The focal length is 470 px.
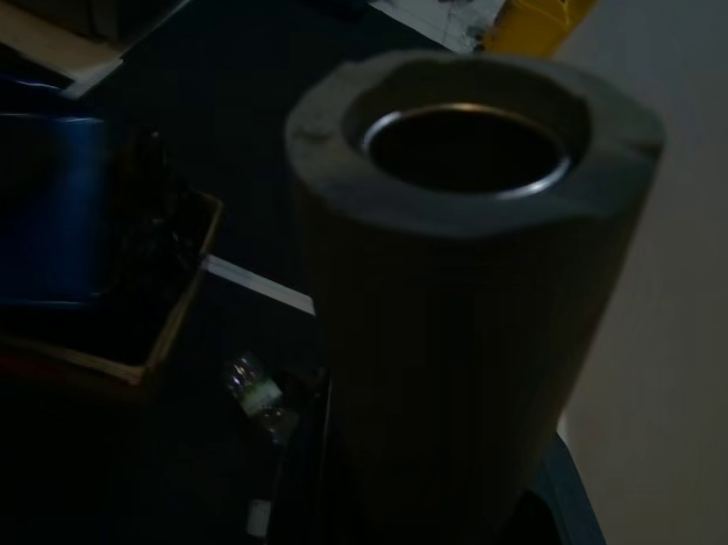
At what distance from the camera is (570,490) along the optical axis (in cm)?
6.6

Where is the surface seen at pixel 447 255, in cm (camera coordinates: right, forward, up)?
(0.7, 3.9, 0.1)

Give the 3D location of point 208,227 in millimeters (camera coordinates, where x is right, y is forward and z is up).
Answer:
(-232, 707, 67)

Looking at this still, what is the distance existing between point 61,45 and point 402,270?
128.2 cm

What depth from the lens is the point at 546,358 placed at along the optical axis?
47 mm

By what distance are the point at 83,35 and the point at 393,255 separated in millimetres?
1303

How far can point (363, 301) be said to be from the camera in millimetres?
45

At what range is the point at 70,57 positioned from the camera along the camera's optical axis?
1015 millimetres

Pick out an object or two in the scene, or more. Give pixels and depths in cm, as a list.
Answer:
- grey hollow tube (457, 298): 4.1 cm

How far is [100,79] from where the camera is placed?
101.1 centimetres

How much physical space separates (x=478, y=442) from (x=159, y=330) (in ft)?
2.025

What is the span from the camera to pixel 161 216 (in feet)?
2.028

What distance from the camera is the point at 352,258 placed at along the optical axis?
0.139 feet

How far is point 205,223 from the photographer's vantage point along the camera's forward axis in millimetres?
710
